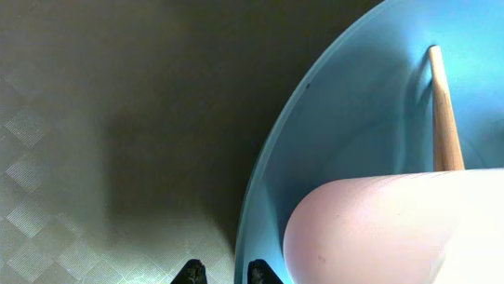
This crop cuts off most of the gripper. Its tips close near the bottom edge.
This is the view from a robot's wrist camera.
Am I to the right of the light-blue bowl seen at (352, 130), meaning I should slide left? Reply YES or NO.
NO
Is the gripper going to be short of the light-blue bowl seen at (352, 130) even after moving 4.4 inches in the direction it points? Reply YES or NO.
NO
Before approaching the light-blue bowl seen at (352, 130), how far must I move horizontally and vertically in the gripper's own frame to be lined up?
2.2 inches to the right / 1.2 inches up
